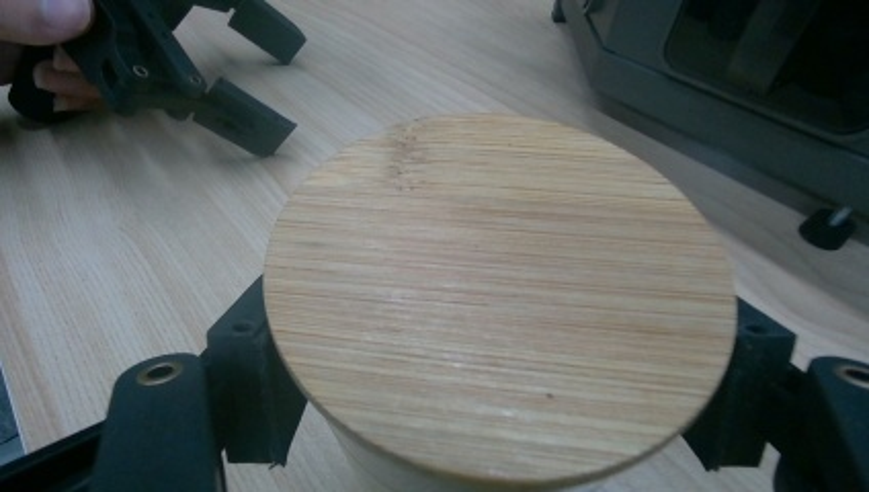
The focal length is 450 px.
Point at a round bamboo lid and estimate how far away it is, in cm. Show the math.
Pixel: (501, 294)
Edge pixels: (265, 301), (734, 301)
Size in pixels = 734 - 265 = 469 px
Actual size ~ 7.5 cm
Depth = focal length * actual size / size in pixels = 450 * 7.5 / 469 = 7.2 cm
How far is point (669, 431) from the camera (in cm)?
5.8
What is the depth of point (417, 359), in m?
0.064
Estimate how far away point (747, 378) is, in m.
0.073
